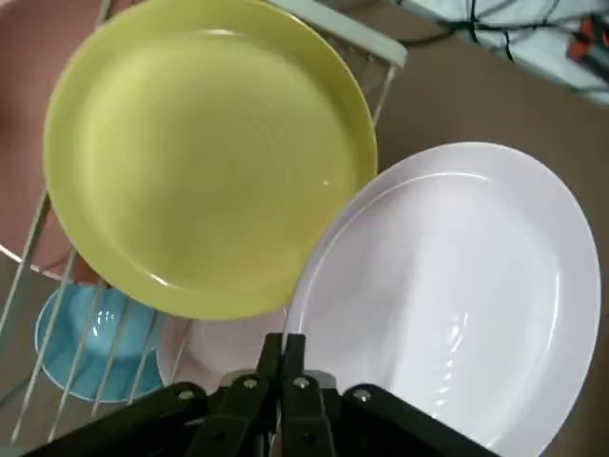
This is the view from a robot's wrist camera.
[INFO] distance camera to the pink plate at (x=457, y=295): 19 cm
[INFO] the spot at (x=318, y=186) camera range: 23 cm
[INFO] the spot at (x=574, y=138) depth: 50 cm
[INFO] the yellow dish at (x=208, y=152) distance from lens: 22 cm
[INFO] the spot at (x=561, y=164) depth: 49 cm
[INFO] the spot at (x=33, y=174) camera depth: 29 cm
